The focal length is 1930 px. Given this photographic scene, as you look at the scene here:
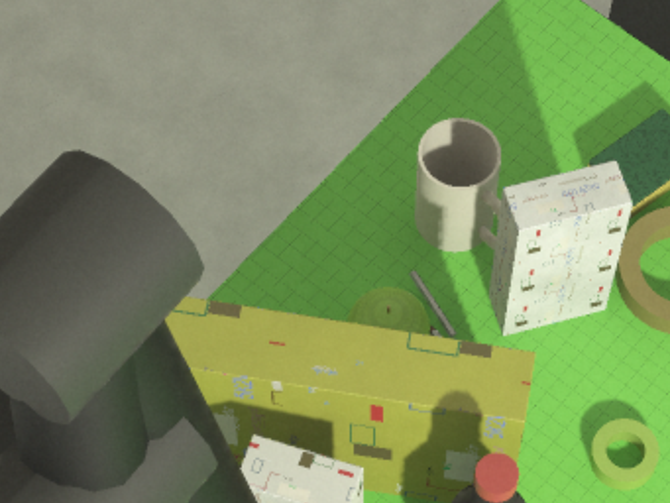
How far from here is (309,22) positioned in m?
2.883

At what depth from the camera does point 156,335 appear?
105.5 cm

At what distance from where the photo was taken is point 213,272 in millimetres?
2695

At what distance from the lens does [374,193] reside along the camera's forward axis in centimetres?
166.9

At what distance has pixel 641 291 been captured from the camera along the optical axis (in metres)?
1.596

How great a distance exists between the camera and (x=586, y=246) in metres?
1.495

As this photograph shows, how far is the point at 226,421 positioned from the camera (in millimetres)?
1464

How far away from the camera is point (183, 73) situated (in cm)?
284.4

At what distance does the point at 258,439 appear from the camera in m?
1.385
